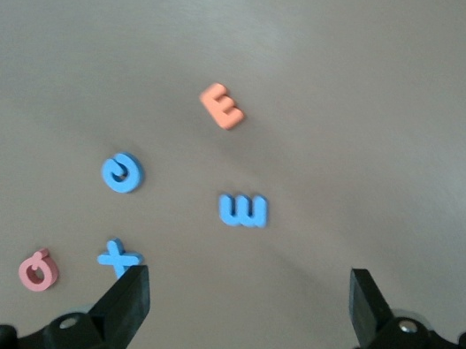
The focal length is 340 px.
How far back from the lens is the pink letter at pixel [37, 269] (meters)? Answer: 0.311
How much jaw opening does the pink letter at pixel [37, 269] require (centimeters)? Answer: 3.6
